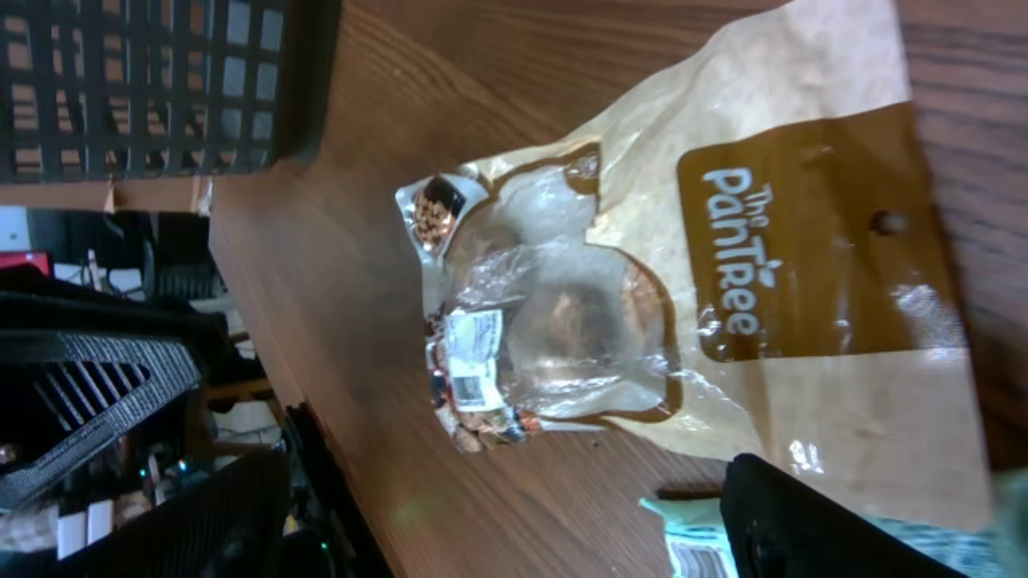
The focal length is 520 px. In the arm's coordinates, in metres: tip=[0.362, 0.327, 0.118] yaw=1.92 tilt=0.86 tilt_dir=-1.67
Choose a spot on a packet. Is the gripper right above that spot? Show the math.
Packet: pixel (691, 296)
Spot straight below the gripper: (753, 372)
Error right in the picture ≈ -0.021 m
Error up in the picture ≈ 0.024 m
Picture right, in the arm's axes = (cos(yaw), sin(yaw)) = (cos(1.92), sin(1.92)) = (-0.342, 0.940)
Picture up, in the arm's axes = (-sin(yaw), cos(yaw)) = (-0.940, -0.342)
Move = error right × picture right + error up × picture up = -0.021 × (-0.342, 0.940) + 0.024 × (-0.940, -0.342) = (-0.015, -0.028) m
New position = tip + move = (0.362, 0.327) + (-0.015, -0.028) = (0.347, 0.299) m
Length of the move = √((-0.015)² + (-0.028)²) = 0.032 m
Lined up (within 0.02 m)? 0.032 ≥ 0.02, so no
